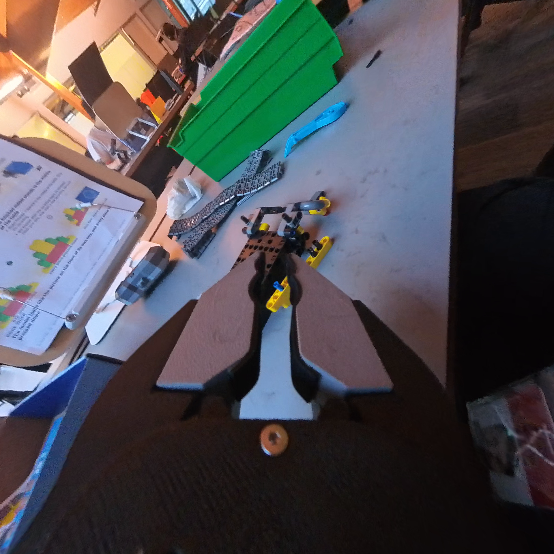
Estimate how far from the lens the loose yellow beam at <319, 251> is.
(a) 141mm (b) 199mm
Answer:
b
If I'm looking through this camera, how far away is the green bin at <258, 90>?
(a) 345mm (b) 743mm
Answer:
a
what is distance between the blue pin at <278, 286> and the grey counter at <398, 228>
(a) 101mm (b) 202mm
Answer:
a
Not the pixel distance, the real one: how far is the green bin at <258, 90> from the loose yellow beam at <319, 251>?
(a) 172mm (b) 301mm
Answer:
b
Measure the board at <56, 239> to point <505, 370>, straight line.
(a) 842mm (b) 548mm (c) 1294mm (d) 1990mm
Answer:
b
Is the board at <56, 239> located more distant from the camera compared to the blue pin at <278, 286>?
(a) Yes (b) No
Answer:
a
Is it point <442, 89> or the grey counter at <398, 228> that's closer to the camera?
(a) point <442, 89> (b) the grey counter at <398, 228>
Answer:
b
